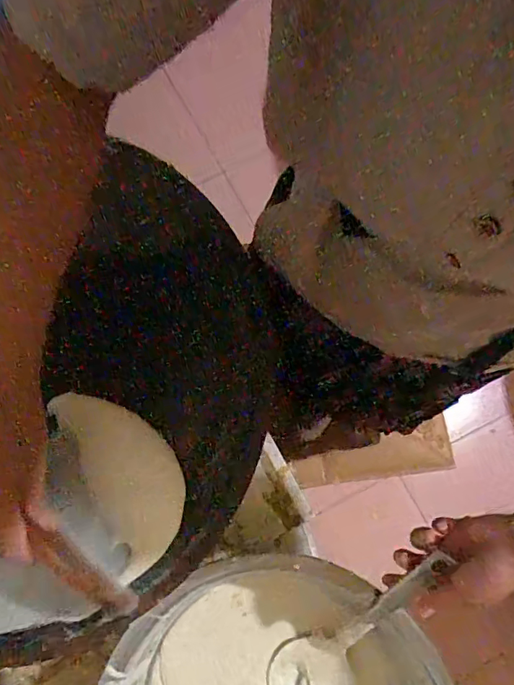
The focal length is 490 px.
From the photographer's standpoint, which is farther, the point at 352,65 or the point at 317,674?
the point at 317,674

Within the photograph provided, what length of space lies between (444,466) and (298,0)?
4.130 feet

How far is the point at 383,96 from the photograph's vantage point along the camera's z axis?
0.352 m

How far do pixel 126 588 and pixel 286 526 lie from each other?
1.142 feet

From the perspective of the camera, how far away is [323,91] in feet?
1.123

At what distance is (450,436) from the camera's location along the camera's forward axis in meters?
1.335

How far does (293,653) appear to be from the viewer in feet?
2.115

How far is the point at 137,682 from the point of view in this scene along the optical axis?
586 mm

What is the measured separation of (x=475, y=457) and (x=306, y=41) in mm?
1254

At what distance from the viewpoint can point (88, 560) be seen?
40.9cm

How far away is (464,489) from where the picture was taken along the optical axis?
1.317 metres

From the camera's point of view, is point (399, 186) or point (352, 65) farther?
point (399, 186)

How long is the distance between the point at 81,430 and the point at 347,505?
3.272ft

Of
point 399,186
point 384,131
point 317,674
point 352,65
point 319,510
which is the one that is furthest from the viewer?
point 319,510

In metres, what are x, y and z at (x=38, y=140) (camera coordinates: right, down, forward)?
(-0.228, -0.207, 0.501)

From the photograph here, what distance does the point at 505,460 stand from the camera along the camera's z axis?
132.2 centimetres

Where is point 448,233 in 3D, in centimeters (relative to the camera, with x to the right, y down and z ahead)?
(16.2, -9.1, 45.3)

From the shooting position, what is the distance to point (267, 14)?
358 mm

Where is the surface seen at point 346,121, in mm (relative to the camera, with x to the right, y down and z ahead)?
(60, -153, 367)

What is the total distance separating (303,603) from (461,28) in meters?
0.647

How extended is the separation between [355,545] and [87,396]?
1019mm

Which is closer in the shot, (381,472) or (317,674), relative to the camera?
(317,674)

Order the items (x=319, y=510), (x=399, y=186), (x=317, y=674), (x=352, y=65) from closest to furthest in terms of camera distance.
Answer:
1. (x=352, y=65)
2. (x=399, y=186)
3. (x=317, y=674)
4. (x=319, y=510)
